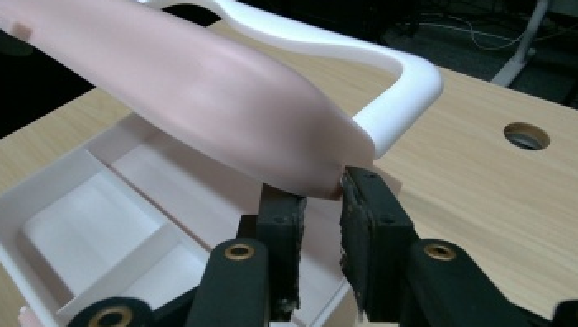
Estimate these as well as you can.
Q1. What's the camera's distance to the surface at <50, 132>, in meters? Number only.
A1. 0.483

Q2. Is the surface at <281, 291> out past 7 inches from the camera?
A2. no

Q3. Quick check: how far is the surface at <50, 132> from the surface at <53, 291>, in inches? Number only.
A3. 13.7

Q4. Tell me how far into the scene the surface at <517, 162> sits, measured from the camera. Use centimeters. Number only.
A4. 39.4

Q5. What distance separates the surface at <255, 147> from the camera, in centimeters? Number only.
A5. 8.3

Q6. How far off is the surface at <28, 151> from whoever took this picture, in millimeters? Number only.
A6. 460

